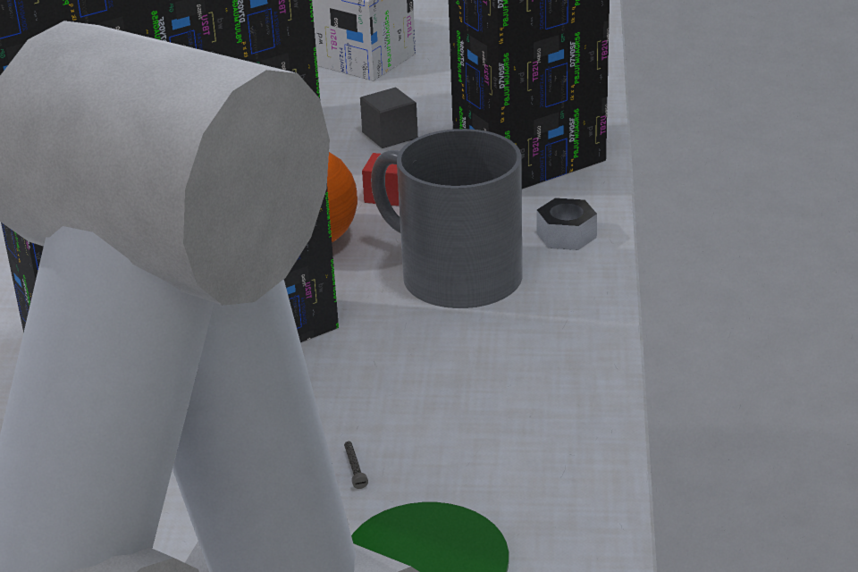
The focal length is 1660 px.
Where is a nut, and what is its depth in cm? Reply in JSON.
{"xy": [567, 223], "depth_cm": 119.2}
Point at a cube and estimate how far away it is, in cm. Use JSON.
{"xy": [389, 117], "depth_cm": 133.2}
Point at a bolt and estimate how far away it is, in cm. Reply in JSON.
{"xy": [358, 475], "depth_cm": 97.7}
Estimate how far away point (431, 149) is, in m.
1.161
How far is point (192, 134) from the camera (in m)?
0.482
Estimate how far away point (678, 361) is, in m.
2.617
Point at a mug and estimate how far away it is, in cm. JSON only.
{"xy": [456, 222], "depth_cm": 110.5}
